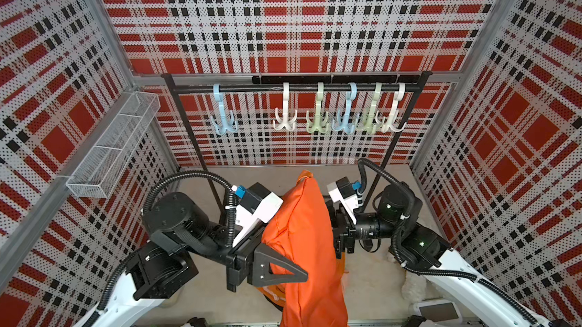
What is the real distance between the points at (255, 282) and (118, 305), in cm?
20.6
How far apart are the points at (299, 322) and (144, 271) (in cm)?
24.0
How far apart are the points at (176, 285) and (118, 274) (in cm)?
9.3
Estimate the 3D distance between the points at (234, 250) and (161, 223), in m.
0.10
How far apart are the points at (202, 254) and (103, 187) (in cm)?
42.3
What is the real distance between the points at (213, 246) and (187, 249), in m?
0.06
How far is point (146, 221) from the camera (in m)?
0.33
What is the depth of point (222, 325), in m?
0.81
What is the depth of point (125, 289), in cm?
37.4
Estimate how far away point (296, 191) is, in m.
0.36
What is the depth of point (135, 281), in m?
0.38
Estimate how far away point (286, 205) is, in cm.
35.1
